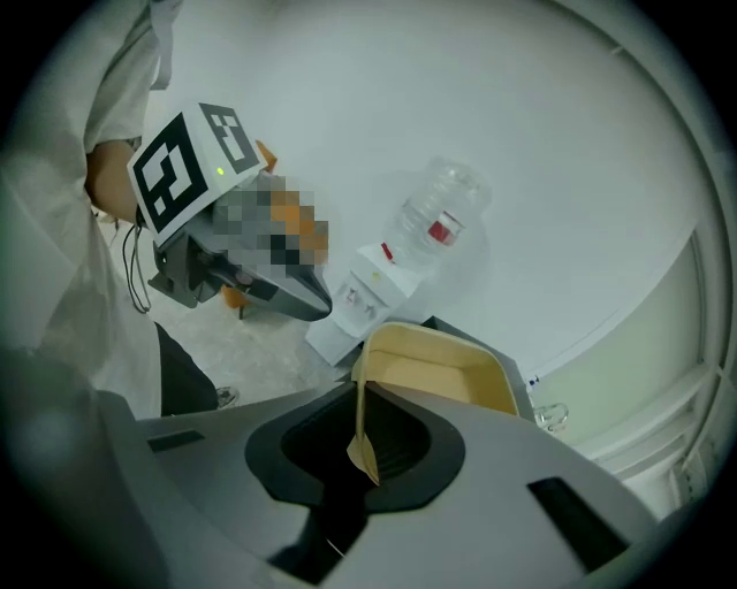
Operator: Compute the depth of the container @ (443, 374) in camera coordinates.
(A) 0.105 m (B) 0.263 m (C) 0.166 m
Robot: C
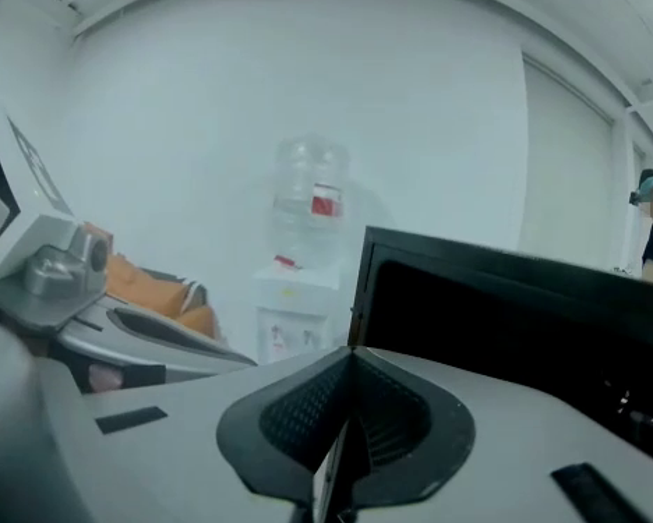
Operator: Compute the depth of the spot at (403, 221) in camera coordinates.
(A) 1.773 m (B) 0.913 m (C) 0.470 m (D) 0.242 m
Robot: B
